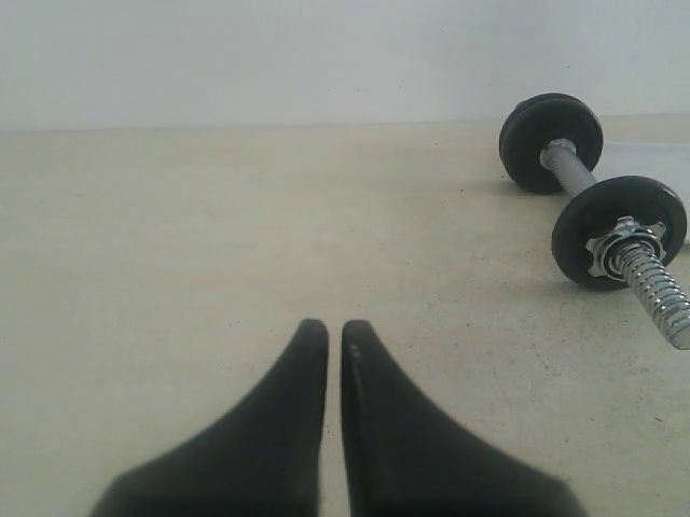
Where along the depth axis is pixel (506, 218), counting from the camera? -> 0.453 metres
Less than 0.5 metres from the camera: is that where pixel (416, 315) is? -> Yes
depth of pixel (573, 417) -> 0.293 metres
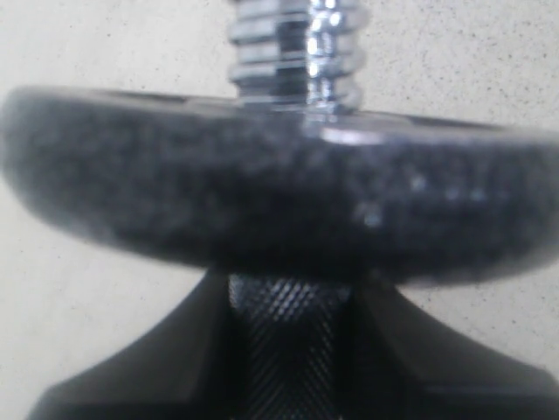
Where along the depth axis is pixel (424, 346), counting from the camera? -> 0.071 metres
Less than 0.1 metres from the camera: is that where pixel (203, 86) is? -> No
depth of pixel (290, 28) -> 0.090 metres
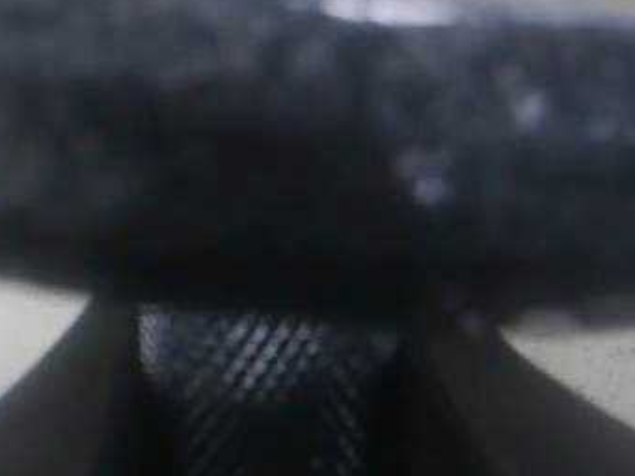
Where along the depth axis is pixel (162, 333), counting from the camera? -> 0.099 metres
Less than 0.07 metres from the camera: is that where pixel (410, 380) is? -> No
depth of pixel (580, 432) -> 0.082 metres
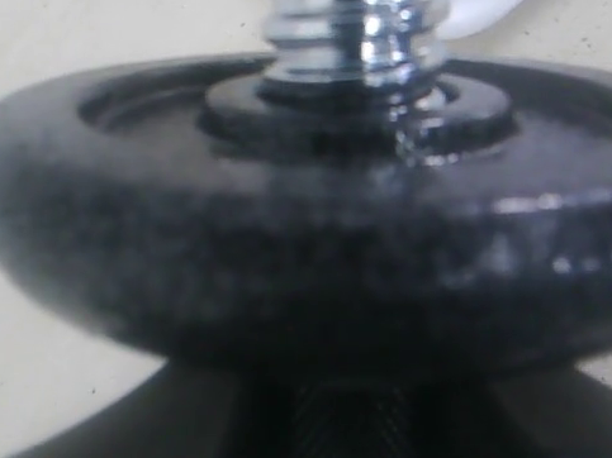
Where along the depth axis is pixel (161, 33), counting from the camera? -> 0.312 metres
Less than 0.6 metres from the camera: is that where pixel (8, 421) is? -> Yes
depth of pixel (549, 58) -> 0.220 metres
